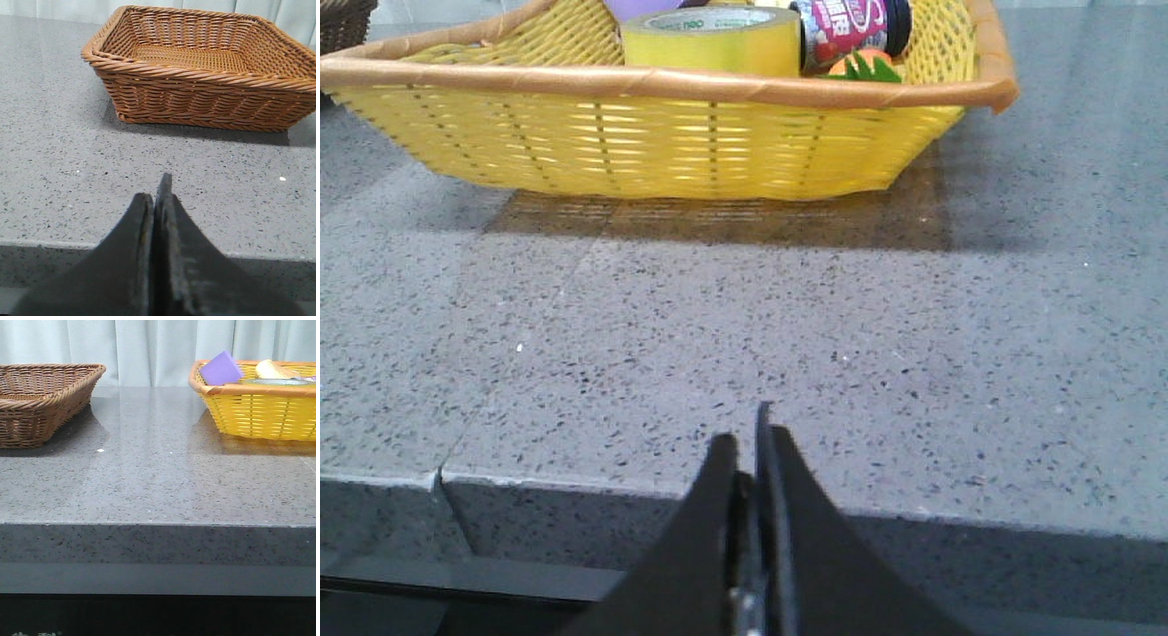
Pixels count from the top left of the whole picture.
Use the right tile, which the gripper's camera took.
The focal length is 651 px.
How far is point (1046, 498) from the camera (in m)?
0.173
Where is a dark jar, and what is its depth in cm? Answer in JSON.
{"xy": [850, 27], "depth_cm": 44.9}
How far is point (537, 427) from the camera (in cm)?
20.4
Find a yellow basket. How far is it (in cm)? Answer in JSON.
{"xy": [653, 125], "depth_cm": 26.5}
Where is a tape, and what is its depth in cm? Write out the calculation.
Pixel: (710, 39)
Edges: (621, 30), (801, 44)
Apparent span = √((801 − 621)² + (44 − 30)²) = 181 px
Actual span ≈ 10.7 cm
Distance = focal length × actual span ÷ apparent span = 651 × 10.7 ÷ 181 = 38.5 cm
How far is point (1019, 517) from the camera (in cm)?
16.9
